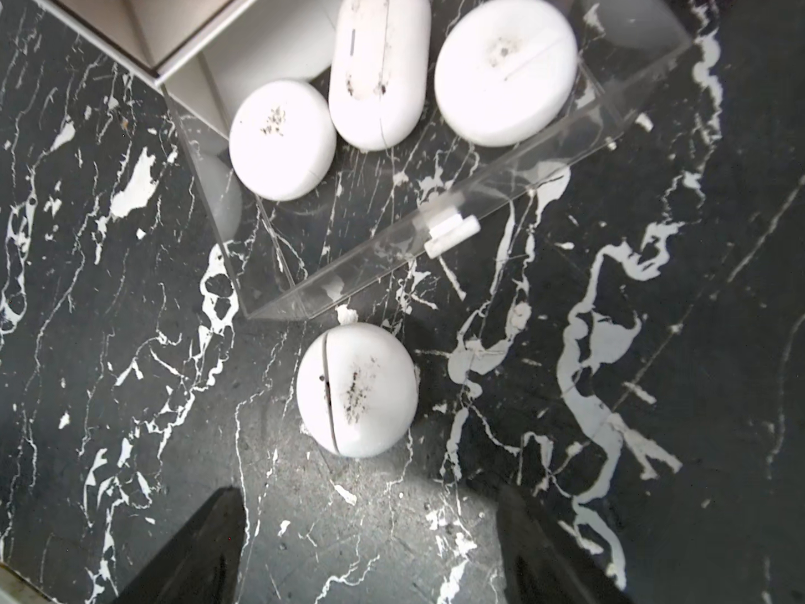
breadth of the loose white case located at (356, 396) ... 0.049 m.
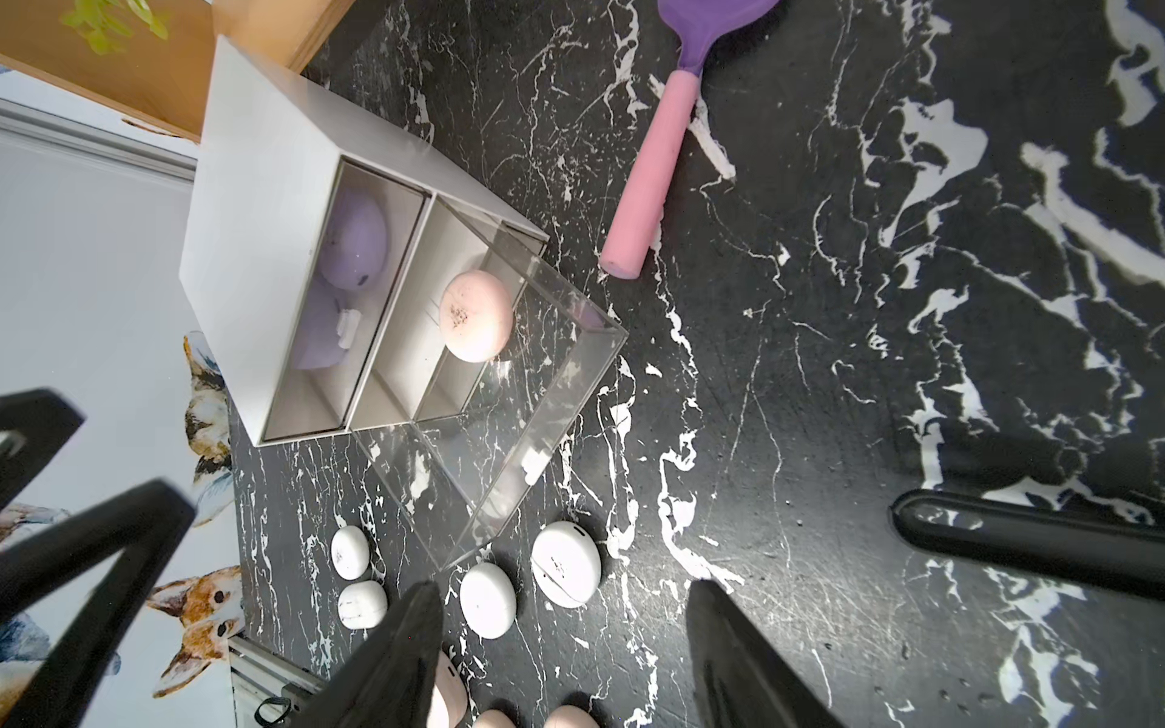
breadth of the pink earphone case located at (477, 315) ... 0.042 m.
